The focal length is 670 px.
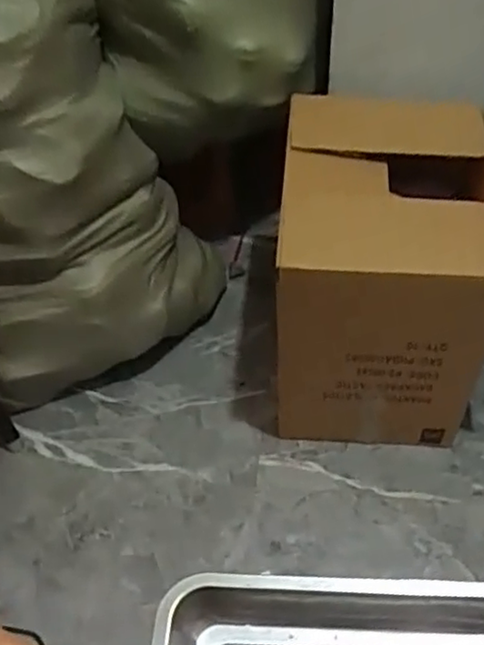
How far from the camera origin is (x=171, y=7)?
154.0 centimetres

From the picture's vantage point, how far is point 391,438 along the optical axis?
163.2cm

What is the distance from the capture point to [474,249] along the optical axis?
56.91 inches

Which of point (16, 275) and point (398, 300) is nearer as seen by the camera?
point (398, 300)

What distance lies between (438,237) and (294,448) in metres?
0.617

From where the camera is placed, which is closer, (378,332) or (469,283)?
(469,283)

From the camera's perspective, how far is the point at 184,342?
192.2 centimetres

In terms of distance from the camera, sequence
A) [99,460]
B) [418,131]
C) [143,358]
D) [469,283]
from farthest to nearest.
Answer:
[143,358] > [99,460] > [418,131] > [469,283]

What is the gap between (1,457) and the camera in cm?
168.7

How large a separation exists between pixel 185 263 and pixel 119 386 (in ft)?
1.322

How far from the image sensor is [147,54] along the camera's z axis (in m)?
1.649

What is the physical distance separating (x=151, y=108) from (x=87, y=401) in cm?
75.2

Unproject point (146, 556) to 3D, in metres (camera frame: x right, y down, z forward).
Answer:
(-0.217, 0.543, 1.501)

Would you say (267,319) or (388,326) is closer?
(388,326)

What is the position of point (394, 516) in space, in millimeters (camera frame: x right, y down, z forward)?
(373, 477, 1554)

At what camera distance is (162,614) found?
502 millimetres

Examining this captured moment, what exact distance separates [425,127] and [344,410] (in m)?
0.651

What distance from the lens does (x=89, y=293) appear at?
1597mm

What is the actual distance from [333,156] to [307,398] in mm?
540

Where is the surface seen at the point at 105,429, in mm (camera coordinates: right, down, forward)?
(-346, 285, 1734)

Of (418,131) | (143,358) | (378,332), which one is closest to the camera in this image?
(378,332)

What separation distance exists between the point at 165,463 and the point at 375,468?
1.726ft

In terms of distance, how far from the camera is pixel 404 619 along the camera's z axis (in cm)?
51.7
